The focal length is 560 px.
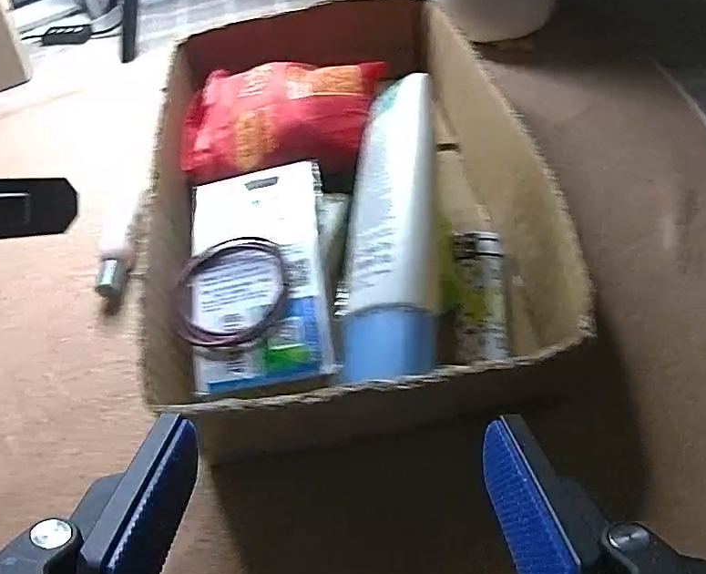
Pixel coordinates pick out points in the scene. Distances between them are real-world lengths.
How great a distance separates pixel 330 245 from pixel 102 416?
0.140 m

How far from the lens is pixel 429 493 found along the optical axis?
0.728ft

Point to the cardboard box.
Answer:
[527, 185]

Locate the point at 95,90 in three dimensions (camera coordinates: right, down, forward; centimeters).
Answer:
(-21.7, -16.6, 42.0)

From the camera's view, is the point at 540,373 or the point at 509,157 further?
the point at 509,157

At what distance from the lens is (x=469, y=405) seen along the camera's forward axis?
210mm

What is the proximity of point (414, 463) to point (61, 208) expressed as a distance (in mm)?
170

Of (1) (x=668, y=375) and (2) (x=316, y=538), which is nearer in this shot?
(2) (x=316, y=538)

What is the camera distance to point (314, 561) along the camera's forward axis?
20.9 cm

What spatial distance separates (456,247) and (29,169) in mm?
320

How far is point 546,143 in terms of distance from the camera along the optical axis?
13.12 inches

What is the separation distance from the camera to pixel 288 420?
7.62 inches

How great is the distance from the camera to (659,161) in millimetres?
318

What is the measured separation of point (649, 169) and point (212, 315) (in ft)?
0.899

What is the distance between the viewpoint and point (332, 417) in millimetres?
196

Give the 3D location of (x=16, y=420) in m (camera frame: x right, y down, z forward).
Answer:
(-0.177, 0.071, 0.254)

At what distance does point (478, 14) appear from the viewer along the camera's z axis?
36.5cm
